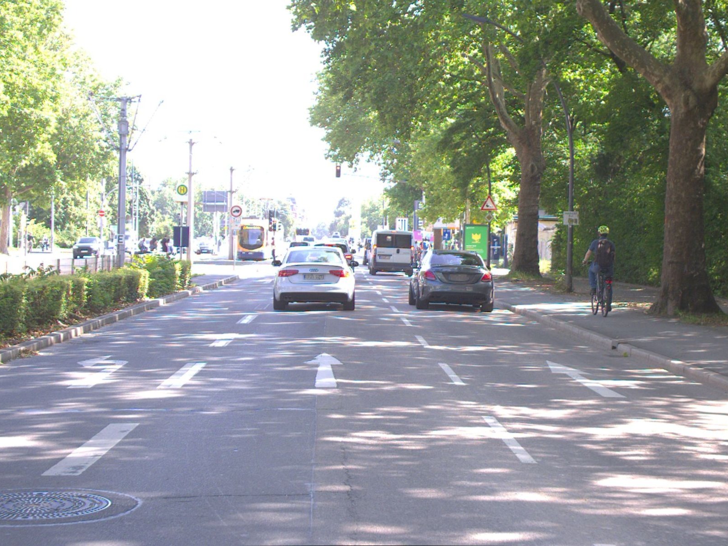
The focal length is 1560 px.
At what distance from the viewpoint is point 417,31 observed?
2088 inches

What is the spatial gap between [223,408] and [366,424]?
1879 mm

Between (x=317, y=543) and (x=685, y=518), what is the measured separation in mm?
2338

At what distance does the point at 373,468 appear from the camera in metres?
10.3

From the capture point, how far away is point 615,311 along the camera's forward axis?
103 ft

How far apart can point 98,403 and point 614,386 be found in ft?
19.0

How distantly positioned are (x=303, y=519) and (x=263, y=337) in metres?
15.2

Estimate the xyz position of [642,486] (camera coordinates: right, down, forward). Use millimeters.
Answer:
(1770, 1353, 9929)

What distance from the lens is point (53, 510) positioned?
850 cm

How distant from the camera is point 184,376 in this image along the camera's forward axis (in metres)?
16.9

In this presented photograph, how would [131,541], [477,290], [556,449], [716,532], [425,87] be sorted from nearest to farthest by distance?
[131,541], [716,532], [556,449], [477,290], [425,87]

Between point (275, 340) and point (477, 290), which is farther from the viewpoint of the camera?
point (477, 290)

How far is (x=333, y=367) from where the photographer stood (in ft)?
59.5

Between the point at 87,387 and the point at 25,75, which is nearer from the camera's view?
the point at 87,387

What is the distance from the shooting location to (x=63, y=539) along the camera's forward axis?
25.6ft

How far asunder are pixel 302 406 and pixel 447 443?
253 cm

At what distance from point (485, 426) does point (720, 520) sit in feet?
14.1

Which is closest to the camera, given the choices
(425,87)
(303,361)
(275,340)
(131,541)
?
(131,541)

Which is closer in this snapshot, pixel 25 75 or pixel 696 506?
pixel 696 506

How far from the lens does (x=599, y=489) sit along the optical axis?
969cm

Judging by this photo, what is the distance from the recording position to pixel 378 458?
10697 millimetres

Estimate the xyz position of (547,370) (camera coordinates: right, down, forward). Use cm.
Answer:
(220, 116, 1869)

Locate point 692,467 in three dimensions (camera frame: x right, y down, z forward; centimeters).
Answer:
(229, 135, 1087)
